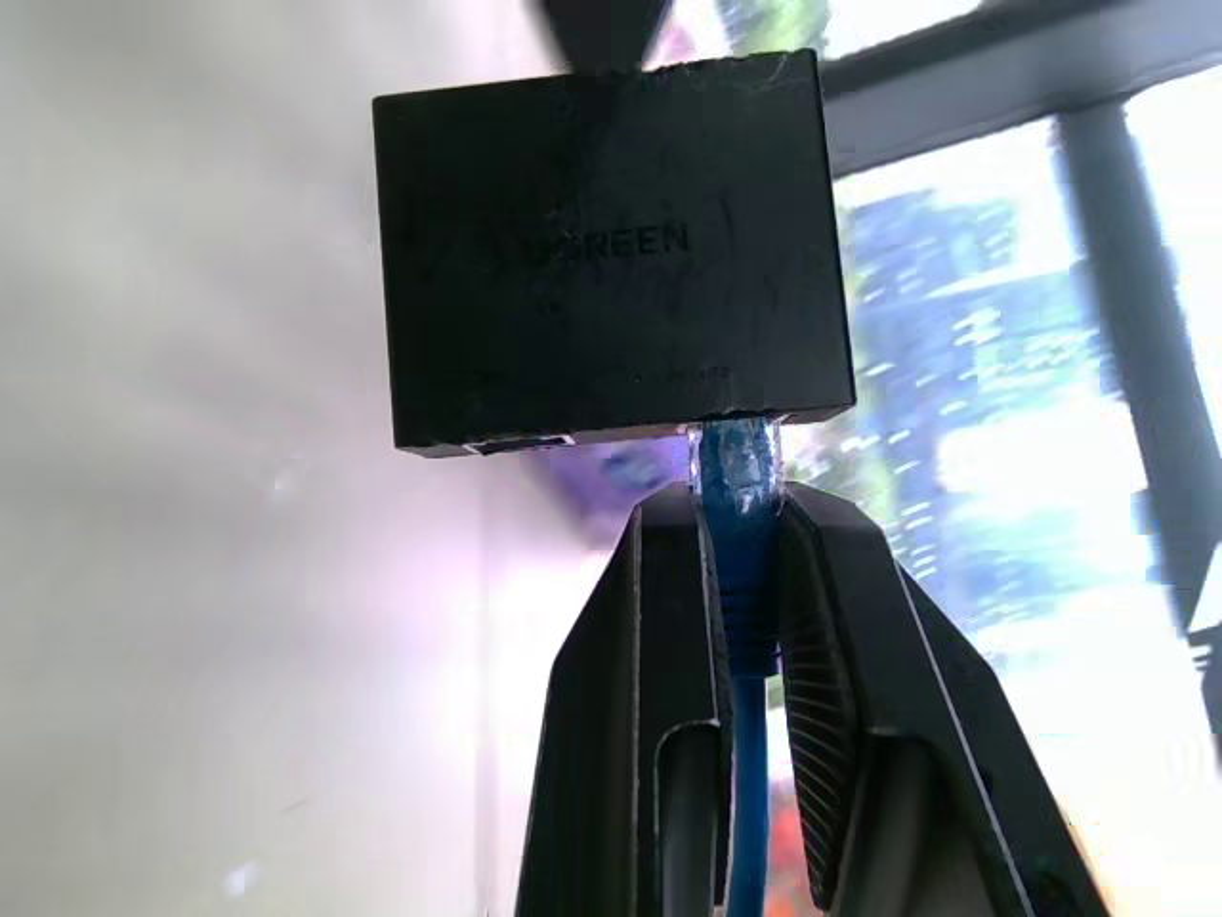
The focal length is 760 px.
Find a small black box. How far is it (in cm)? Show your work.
Location: (613, 256)
Opposite edges: (385, 277), (835, 232)
Size in the image = √((835 - 385)² + (277 - 232)²) = 452 px
True size ≈ 5.3 cm
Depth = focal length · true size / size in the image = 760 · 5.3 / 452 = 8.9 cm
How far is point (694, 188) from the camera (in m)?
0.09
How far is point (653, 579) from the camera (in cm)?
7.6
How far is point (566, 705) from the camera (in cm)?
6.4
